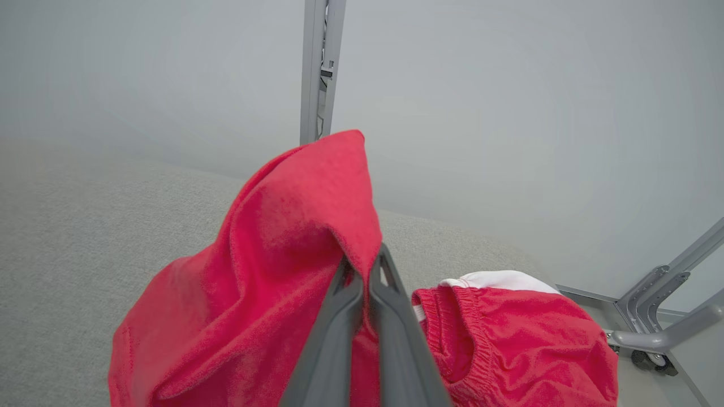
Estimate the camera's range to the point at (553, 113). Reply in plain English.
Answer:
In this image, the depth of the point at (553, 113) is roughly 509mm.
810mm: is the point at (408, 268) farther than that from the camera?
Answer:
no
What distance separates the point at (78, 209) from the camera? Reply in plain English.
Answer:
The distance from the camera to the point at (78, 209) is 317mm.
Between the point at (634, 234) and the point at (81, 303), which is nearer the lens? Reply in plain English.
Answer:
Looking at the point at (81, 303) and the point at (634, 234), what sits nearer the lens is the point at (81, 303).
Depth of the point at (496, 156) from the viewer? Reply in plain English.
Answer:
The range from the camera to the point at (496, 156) is 563mm.
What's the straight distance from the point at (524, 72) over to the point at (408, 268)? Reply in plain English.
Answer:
The Euclidean distance from the point at (524, 72) to the point at (408, 268) measures 413mm.
